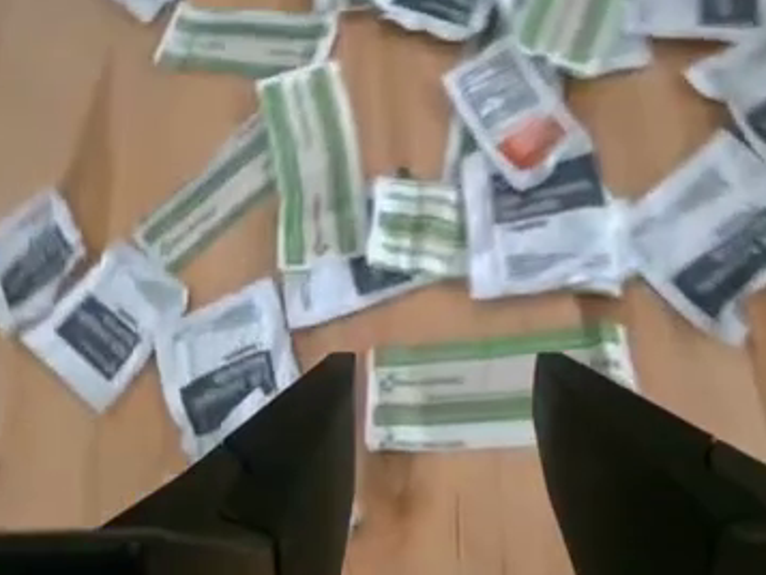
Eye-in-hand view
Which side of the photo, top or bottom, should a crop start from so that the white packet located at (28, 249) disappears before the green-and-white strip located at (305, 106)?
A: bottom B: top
A
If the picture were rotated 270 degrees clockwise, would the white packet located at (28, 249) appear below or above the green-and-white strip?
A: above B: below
B
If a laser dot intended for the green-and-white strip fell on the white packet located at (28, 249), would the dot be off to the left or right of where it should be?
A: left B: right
A
